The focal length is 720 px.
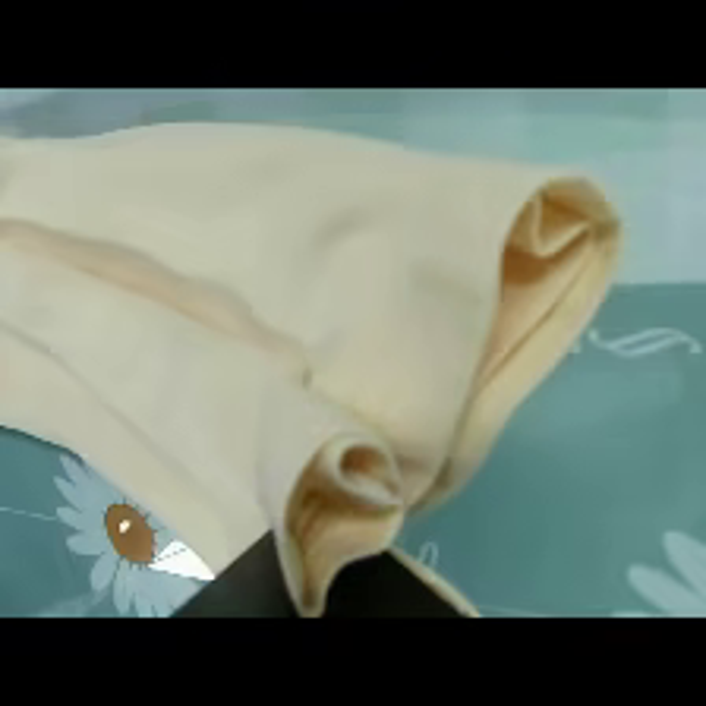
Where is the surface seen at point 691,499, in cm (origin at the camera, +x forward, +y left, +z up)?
(24.3, -12.9, -3.6)

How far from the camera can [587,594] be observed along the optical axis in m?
0.27

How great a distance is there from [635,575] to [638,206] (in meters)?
0.13

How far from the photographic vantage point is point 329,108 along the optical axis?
26.0cm

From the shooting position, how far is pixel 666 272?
0.733 feet

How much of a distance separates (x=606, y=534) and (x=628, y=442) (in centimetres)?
3.8

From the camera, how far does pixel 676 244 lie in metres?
0.22

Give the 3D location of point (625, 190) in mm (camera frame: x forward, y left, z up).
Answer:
(221, -97, 62)

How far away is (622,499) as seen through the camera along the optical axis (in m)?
0.26

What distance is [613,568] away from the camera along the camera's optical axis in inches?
10.46

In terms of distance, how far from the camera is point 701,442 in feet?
0.77

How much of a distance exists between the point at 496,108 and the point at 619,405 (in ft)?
0.35

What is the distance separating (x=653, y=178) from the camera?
216 millimetres

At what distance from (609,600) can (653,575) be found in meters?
0.02

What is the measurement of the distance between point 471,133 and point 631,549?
6.15 inches

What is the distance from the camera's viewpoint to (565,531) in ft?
0.89

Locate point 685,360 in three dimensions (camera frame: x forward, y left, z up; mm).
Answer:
(229, -120, 10)

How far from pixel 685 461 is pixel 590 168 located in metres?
0.10
